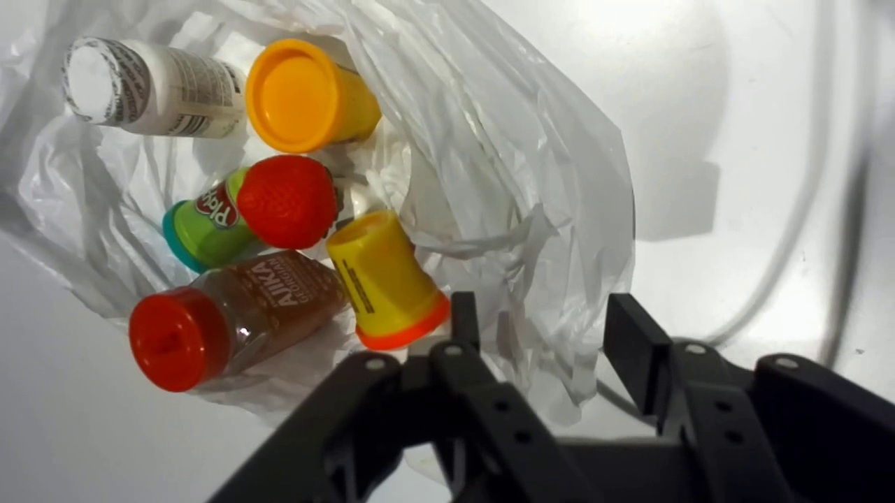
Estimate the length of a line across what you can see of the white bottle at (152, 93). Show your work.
True size ≈ 4.5 cm
Endpoints: (145, 134), (162, 46)
Apparent size = √((162 - 145)² + (134 - 46)²) = 90 px
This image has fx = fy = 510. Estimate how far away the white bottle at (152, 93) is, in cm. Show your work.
Depth = focal length · true size / apparent size = 510 · 4.5 / 90 = 25.5 cm
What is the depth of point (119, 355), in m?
0.402
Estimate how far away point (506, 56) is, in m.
0.238
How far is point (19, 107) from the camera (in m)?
0.285
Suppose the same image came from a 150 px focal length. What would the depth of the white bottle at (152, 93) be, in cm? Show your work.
Depth = focal length · true size / apparent size = 150 · 4.5 / 90 = 7.5 cm
